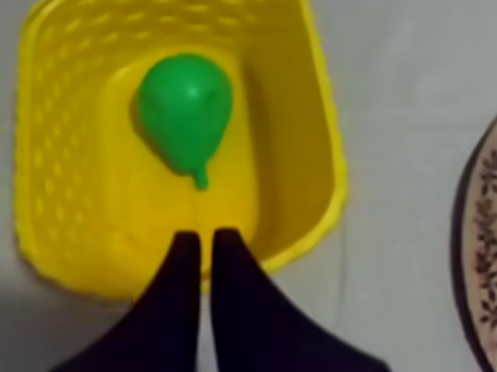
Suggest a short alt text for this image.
Gripper over an object in a basket
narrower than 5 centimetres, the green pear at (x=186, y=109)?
Nope
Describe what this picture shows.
A dark gripper points toward a yellow basket holding a green pear-shaped object, with part of a round patterned item at the right edge.
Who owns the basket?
The photo can't tell me who owns it.
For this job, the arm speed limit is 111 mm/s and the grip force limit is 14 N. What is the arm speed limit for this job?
111 mm/s
